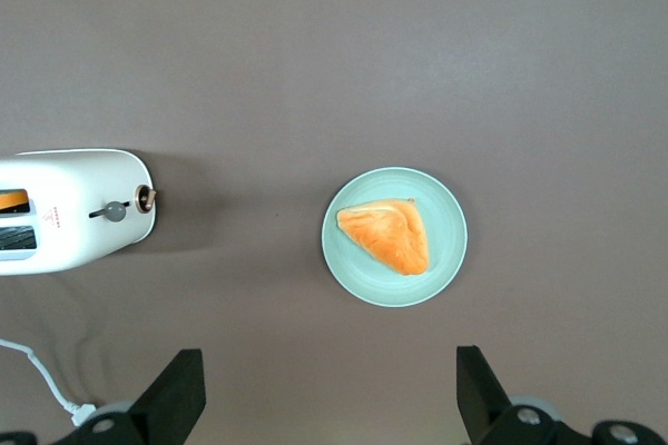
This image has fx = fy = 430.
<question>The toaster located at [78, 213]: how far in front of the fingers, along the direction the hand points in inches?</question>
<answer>12.2 inches</answer>
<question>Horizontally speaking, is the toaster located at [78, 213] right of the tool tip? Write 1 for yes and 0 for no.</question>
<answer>0</answer>
